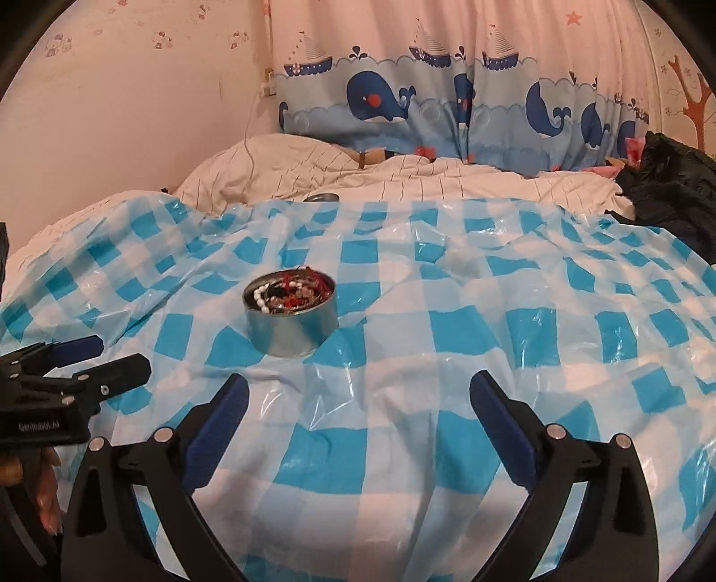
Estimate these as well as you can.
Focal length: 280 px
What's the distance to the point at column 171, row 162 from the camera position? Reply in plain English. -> The estimated depth of the point at column 171, row 162 from the camera is 77.1cm.
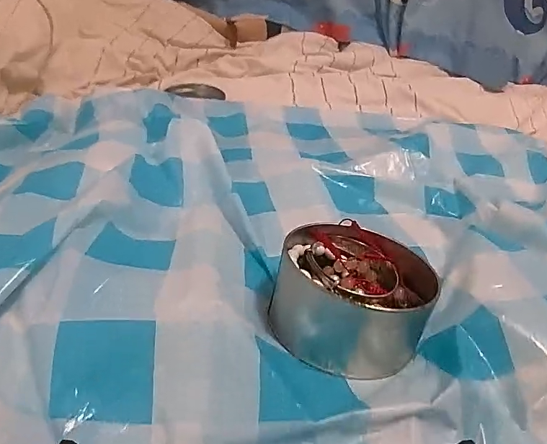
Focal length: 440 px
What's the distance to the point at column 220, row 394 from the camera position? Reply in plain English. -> The estimated depth of the point at column 220, row 394 from the camera is 20.5cm.
